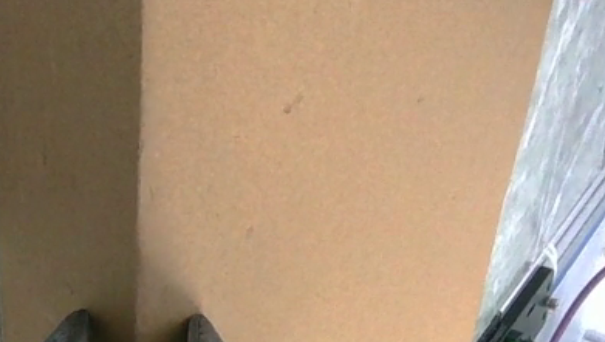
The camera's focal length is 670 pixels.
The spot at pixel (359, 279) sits 0.19 m from the camera.
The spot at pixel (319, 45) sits 0.15 m from the camera.
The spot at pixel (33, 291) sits 0.15 m from the camera.
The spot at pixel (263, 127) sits 0.14 m from the camera.
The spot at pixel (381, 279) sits 0.20 m from the camera.
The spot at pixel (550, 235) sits 0.61 m from the camera.
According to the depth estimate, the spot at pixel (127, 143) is 0.12 m from the camera.
